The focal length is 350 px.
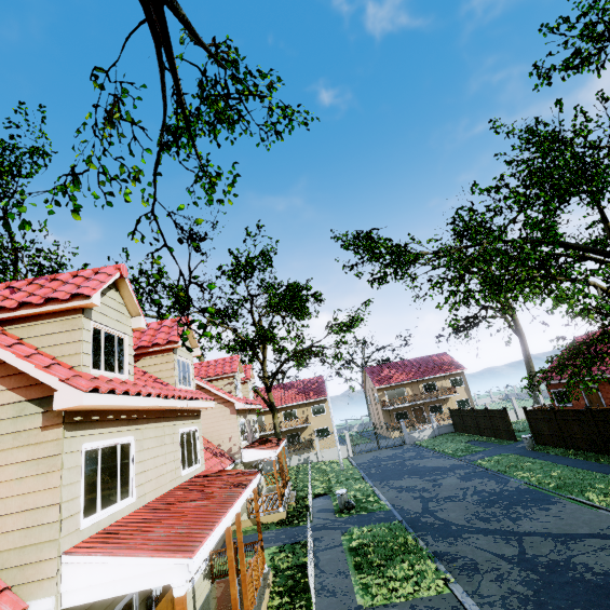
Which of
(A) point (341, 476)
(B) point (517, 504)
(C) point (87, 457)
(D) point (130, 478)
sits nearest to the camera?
(C) point (87, 457)

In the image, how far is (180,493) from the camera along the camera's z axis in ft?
31.6

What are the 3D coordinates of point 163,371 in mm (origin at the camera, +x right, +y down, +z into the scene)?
(-4729, 2245, 11869)

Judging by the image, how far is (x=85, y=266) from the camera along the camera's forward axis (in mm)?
26233

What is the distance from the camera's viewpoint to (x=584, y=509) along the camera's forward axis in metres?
13.2

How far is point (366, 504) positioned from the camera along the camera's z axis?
18.9 meters

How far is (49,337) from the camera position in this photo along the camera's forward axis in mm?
7137

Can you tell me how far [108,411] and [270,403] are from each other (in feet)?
95.6

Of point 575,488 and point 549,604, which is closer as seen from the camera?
point 549,604

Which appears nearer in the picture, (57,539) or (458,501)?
(57,539)

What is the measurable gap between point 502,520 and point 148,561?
13.7 meters

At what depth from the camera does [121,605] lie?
703 cm

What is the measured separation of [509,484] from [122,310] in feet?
65.0

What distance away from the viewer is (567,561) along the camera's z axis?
10008 mm

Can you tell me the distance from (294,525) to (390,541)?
6199 millimetres

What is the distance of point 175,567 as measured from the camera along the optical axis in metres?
5.65

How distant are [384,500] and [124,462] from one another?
16.1 metres

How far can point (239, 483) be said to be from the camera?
1102cm

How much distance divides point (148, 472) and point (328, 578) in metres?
7.43

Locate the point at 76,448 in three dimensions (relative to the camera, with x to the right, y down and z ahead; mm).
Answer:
(-4091, 2572, 6433)

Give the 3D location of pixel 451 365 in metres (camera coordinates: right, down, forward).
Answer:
(21.74, 8.91, 50.53)

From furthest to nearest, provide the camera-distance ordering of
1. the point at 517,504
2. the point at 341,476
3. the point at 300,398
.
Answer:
the point at 300,398 > the point at 341,476 > the point at 517,504

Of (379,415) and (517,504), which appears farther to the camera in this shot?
(379,415)
